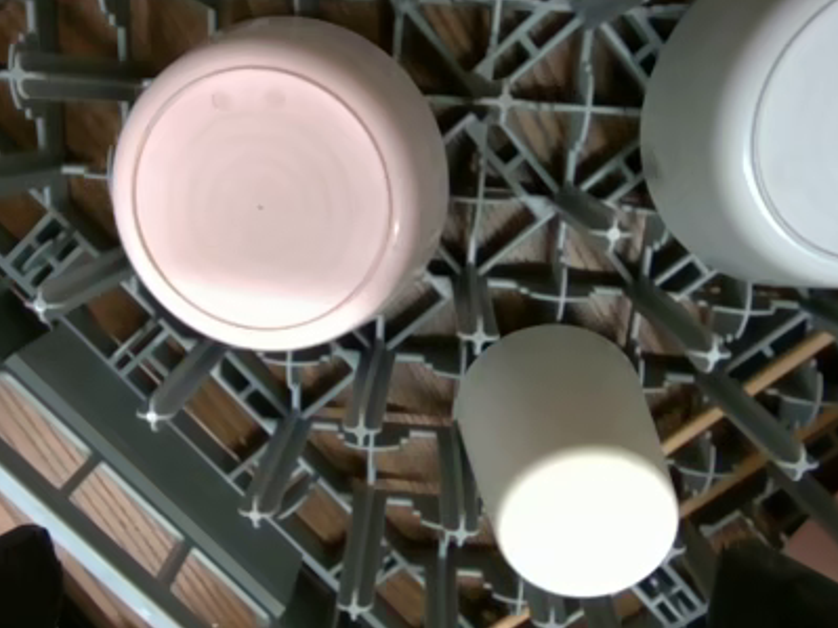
**left/right distance from the fingertips to the pink bowl seen at x=282, y=162
Measure in m.**
0.031 m to the left, roughly.

**Please estimate the fingertips' distance from the white cup seen at x=557, y=425. Measure in m.**
About 0.133 m.

**Find the gripper-frame vertical offset from the pointing axis to the pink bowl seen at x=282, y=162. Measure in m.**
Move 0.026 m up.

**How much more must the gripper move forward for its fingers to be level with the pink bowl seen at x=282, y=162 (m)?**
0.132 m from the fingertips.

